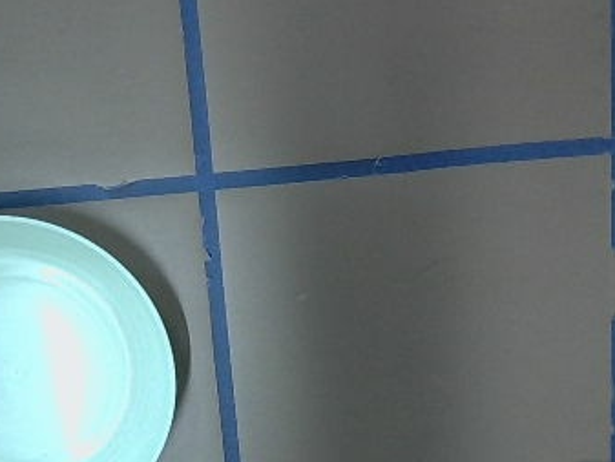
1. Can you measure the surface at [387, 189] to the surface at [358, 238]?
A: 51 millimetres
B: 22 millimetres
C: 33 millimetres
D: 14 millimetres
C
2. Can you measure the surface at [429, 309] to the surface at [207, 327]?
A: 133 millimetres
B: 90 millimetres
A
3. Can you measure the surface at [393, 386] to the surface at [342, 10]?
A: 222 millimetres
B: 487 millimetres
A
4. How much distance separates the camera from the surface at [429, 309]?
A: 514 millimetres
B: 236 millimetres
A
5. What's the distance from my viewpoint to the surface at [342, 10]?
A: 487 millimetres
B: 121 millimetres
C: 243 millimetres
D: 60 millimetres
A
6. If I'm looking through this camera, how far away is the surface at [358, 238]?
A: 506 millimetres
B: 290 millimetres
A
